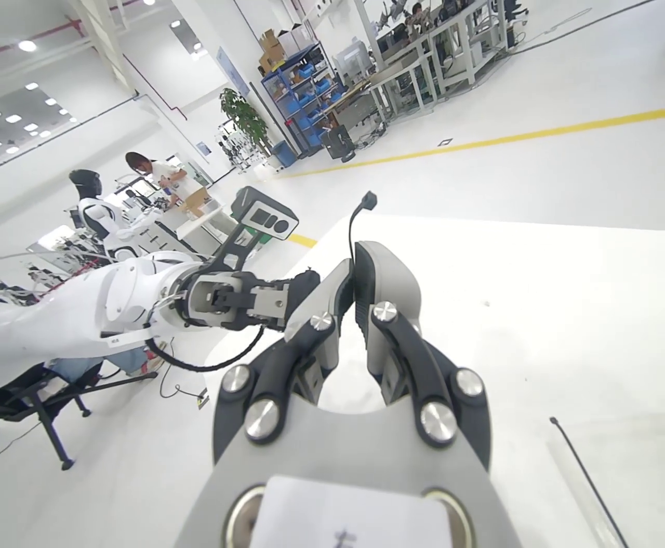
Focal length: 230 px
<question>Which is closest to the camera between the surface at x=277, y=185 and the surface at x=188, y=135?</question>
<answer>surface at x=277, y=185</answer>
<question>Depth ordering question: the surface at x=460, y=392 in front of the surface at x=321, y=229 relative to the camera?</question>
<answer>yes</answer>
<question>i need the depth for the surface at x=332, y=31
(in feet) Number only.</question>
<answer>13.5</answer>
